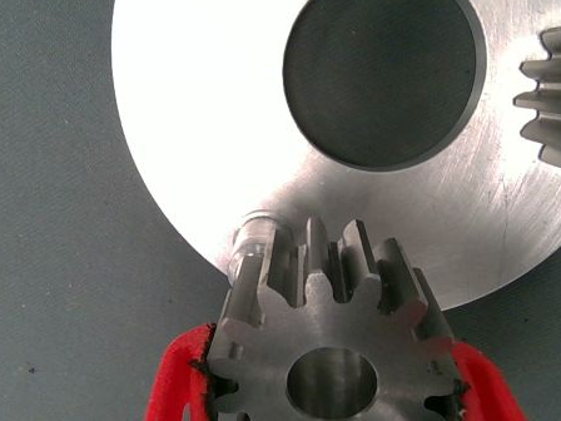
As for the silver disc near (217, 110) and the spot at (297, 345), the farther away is the silver disc near (217, 110).
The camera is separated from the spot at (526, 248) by 5.2 in.
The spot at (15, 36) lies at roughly 5.0 in from the camera.
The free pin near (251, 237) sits 4.8 in from the camera.
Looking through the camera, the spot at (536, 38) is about 4.7 in away.
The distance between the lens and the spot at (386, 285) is 3.4 in.
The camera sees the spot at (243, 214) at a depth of 5.2 in.
